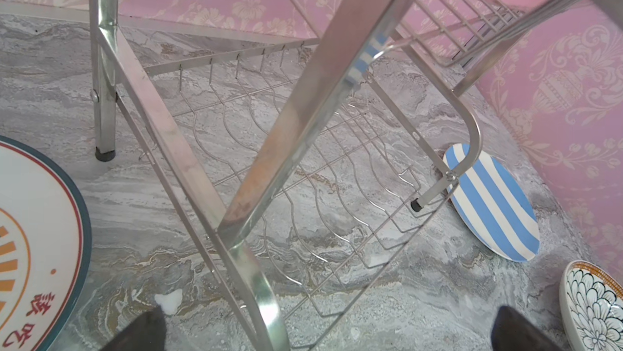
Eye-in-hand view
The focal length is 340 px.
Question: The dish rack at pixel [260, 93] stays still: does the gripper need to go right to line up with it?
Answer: no

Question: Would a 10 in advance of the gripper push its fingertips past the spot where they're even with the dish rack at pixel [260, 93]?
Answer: no

